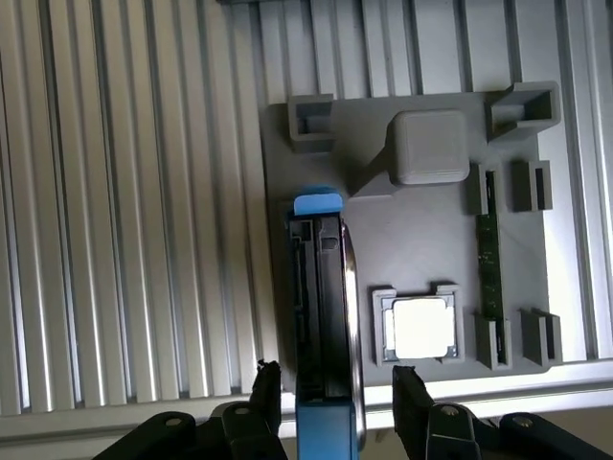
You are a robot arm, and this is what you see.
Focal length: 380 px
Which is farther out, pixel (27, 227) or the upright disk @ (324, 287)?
Pixel (27, 227)
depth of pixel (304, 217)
Approximately 132 millimetres
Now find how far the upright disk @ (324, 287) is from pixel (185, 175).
Approximately 191 millimetres
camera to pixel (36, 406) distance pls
Approximately 285 millimetres
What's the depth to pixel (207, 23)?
Approximately 283 millimetres
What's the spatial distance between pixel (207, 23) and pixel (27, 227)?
Approximately 206 millimetres
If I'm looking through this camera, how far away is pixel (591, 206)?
Approximately 289 millimetres
